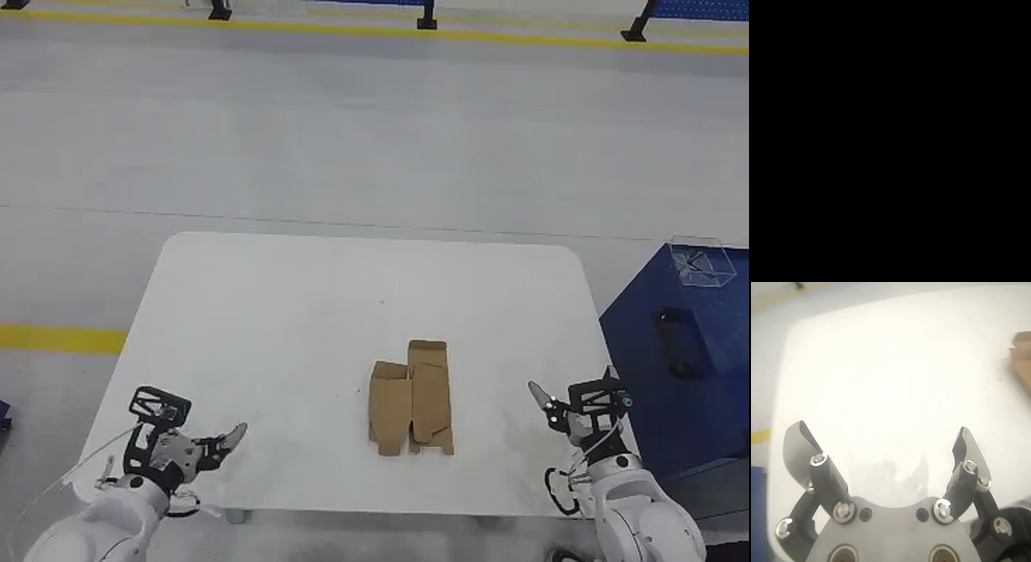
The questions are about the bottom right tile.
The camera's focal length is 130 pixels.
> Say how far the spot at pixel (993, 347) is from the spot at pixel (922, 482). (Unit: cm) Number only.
35.1
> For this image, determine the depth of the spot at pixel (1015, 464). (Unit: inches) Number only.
7.9
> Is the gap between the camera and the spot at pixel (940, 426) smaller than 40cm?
Yes
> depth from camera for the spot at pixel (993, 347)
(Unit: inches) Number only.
11.8
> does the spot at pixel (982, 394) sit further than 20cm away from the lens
Yes
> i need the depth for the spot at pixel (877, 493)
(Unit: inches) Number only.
8.0
